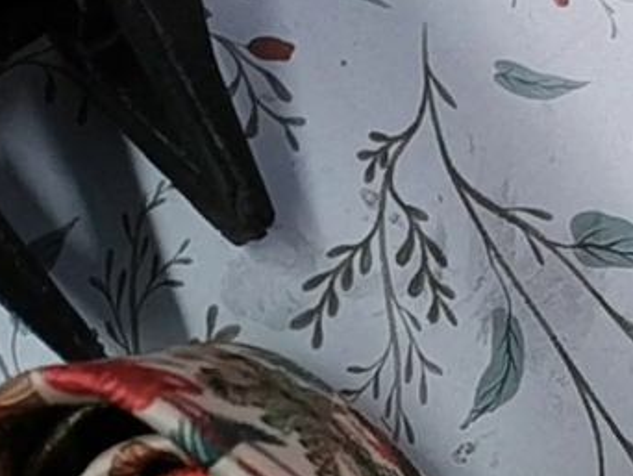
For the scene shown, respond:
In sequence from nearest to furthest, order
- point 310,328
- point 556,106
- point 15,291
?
point 15,291
point 310,328
point 556,106

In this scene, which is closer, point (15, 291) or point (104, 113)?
point (15, 291)

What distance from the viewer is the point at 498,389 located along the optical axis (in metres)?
0.129

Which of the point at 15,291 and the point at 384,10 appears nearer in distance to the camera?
the point at 15,291

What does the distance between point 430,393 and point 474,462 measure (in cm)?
1.8

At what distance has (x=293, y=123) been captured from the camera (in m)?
0.146

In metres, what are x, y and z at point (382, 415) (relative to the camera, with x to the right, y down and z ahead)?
(0.014, 0.036, 0.126)

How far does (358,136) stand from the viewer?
0.477 ft

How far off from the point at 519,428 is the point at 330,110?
0.083m

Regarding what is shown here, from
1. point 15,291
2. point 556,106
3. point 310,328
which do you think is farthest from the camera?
point 556,106

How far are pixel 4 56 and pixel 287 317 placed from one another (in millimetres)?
93

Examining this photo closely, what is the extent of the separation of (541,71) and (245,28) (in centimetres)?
7.7

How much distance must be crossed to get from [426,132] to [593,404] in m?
0.073

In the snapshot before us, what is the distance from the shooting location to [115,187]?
0.455 ft

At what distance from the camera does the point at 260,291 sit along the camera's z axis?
13.3 cm

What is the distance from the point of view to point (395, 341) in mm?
131

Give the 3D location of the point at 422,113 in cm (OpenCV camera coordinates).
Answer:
(2.6, -3.0, 14.8)

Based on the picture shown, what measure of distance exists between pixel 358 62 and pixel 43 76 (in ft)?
0.261

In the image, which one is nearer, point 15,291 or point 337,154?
point 15,291

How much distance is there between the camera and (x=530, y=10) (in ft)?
0.528

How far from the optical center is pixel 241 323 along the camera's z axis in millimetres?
130

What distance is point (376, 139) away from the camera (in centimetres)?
14.5

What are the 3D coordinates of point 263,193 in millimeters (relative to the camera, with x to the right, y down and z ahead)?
(-10, -8, 117)
